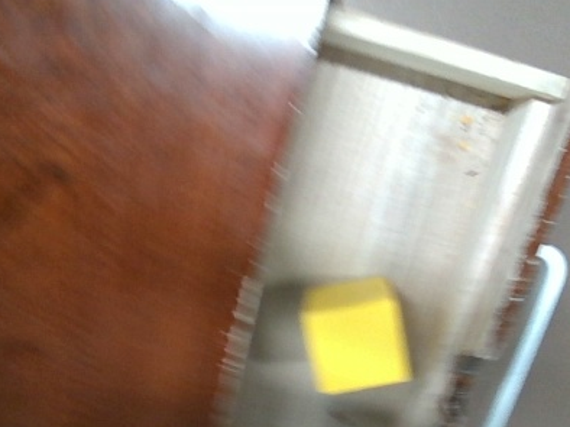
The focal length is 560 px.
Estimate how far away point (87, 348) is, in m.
0.276
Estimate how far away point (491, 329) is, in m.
0.282
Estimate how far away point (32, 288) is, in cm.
27.0
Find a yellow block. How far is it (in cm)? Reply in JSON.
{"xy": [349, 320], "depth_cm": 30.3}
